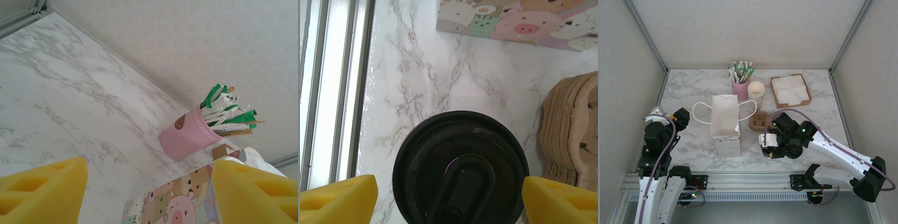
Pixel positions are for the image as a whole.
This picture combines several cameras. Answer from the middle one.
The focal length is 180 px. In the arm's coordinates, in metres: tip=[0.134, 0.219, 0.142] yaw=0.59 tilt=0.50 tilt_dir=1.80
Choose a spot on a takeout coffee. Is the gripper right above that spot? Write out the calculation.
Takeout coffee: at (461, 168)
Going straight down, the gripper lands at: (446, 177)
Offset right in the image: about 0.008 m
Offset up in the image: about 0.004 m
Image right, in the arm's axes = (cos(yaw), sin(yaw)) = (cos(0.59), sin(0.59)) = (0.831, 0.556)
Image up, in the arm's axes = (-sin(yaw), cos(yaw)) = (-0.556, 0.831)
Move = offset right * image right + offset up * image up = 0.008 * (0.831, 0.556) + 0.004 * (-0.556, 0.831) = (0.004, 0.008) m
New position = tip + move = (0.134, 0.219) + (0.004, 0.008) = (0.138, 0.227) m
Length of the move = sqrt(0.004^2 + 0.008^2) = 0.009 m
Lined up (within 0.02 m)? 0.009 < 0.02, so yes
